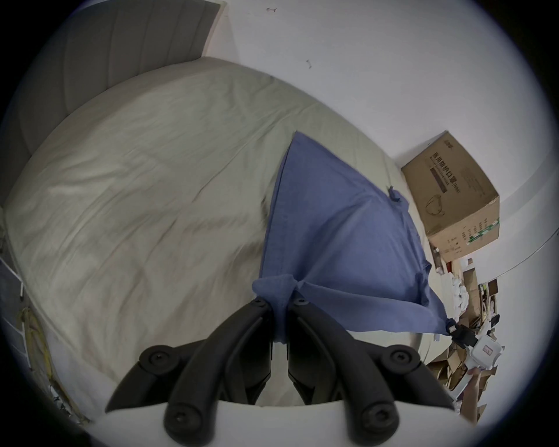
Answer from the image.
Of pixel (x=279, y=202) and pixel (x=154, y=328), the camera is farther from pixel (x=279, y=202).
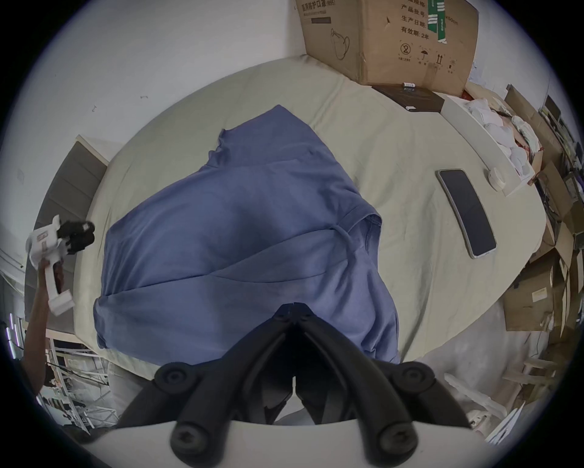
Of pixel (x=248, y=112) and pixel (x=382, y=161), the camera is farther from pixel (x=248, y=112).
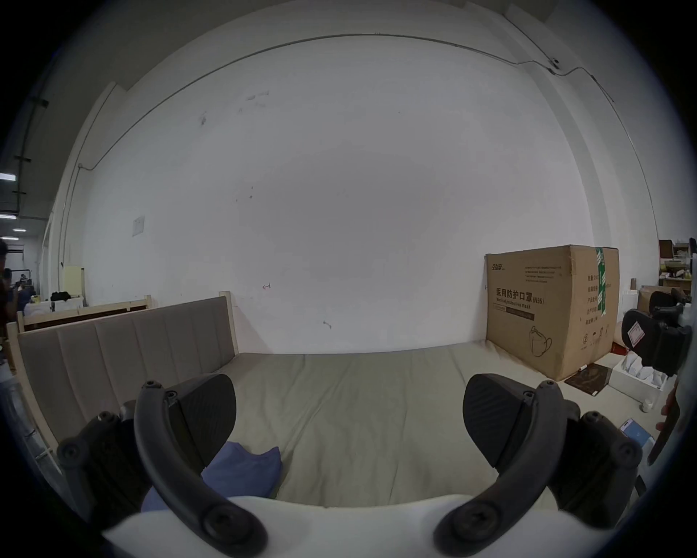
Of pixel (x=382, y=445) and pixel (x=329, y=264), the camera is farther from pixel (x=329, y=264).
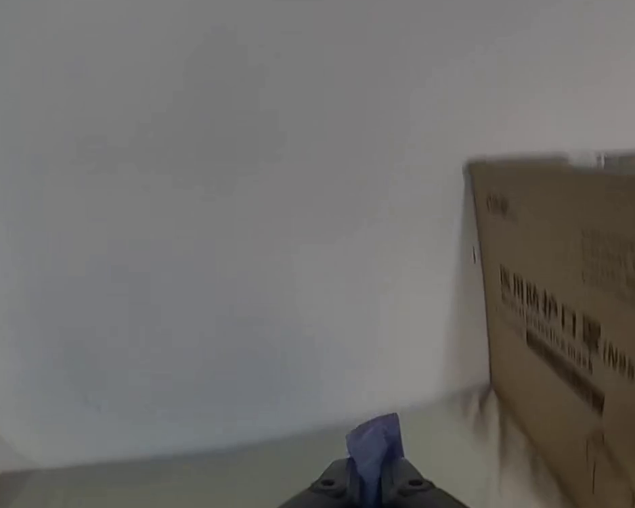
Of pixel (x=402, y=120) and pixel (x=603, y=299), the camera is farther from pixel (x=402, y=120).
